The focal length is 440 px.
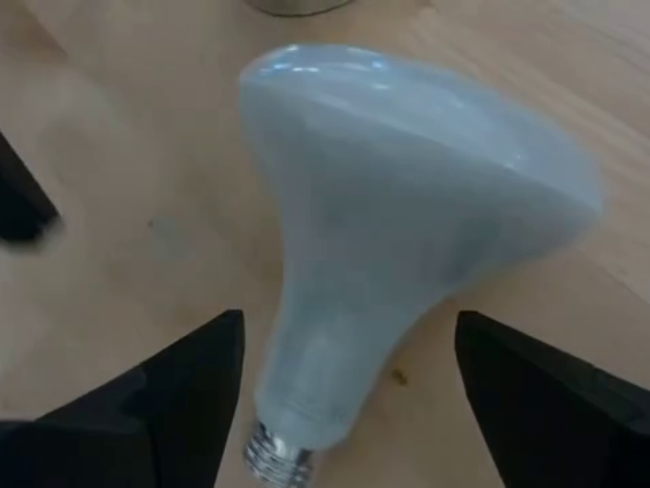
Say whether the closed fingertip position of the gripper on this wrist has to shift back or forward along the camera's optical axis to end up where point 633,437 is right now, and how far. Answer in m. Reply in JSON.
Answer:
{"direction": "back", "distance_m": 0.053}

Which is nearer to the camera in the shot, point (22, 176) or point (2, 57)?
point (22, 176)

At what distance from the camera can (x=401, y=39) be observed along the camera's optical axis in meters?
0.18

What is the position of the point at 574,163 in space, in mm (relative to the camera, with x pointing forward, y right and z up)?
(149, 82, 27)

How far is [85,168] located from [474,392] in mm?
194

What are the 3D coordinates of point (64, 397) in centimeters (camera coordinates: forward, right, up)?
(17.9, -10.8, -6.4)

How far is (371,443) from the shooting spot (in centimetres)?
14.4

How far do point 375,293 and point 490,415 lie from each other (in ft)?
0.19

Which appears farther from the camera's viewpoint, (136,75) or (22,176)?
(136,75)

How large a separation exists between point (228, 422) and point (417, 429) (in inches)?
2.92

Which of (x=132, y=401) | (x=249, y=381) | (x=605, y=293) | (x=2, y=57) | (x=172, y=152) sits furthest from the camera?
(x=2, y=57)

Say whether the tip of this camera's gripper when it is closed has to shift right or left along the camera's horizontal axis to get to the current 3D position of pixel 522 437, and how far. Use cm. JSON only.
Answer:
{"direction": "right", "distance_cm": 2.8}

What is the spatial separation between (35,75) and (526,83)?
23.9 centimetres

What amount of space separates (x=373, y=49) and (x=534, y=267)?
0.10 metres

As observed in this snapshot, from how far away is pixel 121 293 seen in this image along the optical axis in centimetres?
18.4

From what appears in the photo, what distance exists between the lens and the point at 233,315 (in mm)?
102

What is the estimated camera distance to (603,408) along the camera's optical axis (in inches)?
2.45

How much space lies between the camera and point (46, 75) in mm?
229

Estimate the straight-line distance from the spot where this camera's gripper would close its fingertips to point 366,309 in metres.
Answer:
0.03

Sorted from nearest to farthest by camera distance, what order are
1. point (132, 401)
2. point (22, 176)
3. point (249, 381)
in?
1. point (132, 401)
2. point (22, 176)
3. point (249, 381)

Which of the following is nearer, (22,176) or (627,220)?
(22,176)

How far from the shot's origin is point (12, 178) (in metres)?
0.09

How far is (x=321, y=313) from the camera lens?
0.466 feet

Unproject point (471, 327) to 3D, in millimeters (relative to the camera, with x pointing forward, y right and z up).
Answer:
(98, 32, -18)

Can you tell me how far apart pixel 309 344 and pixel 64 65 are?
0.659 feet

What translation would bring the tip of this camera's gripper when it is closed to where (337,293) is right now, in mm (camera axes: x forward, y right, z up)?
(33, -3, 4)

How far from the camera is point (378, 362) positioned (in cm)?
14.4
